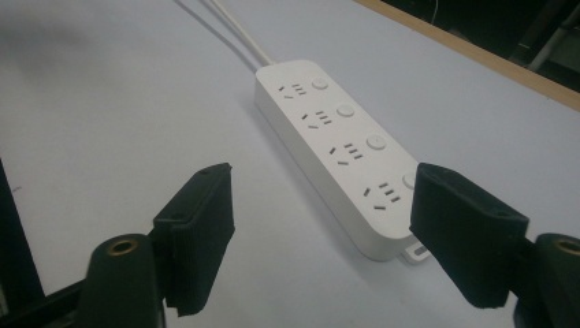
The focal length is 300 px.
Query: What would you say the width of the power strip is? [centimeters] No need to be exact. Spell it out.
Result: seven centimetres
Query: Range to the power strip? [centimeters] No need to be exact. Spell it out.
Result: twenty-two centimetres
